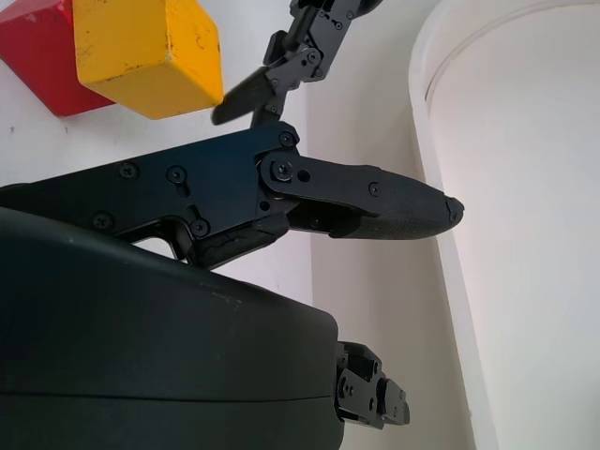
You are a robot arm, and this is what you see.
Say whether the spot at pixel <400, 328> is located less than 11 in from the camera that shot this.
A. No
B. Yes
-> A
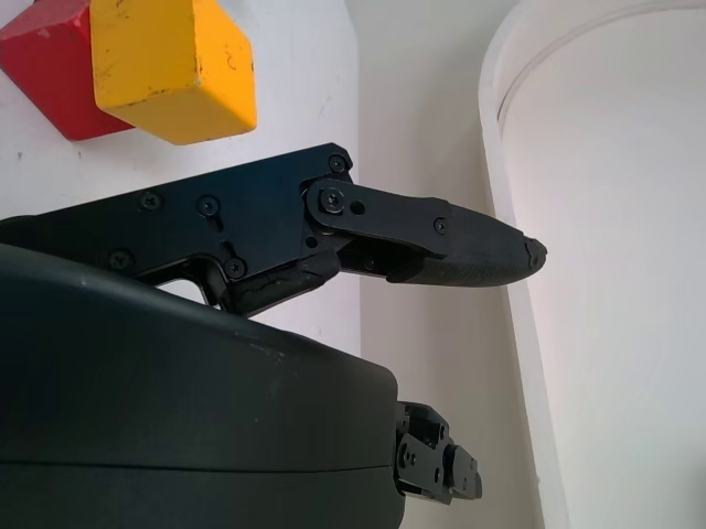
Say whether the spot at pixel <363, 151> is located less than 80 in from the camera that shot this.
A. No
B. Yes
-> B
